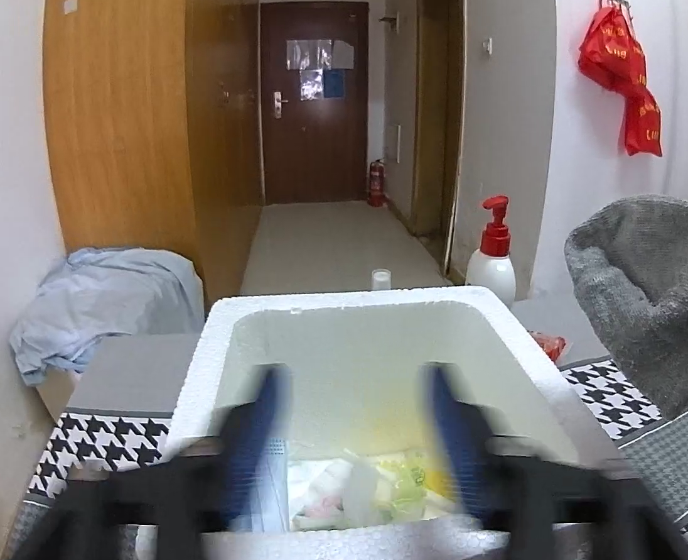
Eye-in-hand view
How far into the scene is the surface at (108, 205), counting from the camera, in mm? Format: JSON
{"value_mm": 1210}
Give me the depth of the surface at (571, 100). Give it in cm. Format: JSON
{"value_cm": 112.2}
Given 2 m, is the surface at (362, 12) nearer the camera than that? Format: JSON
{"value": false}
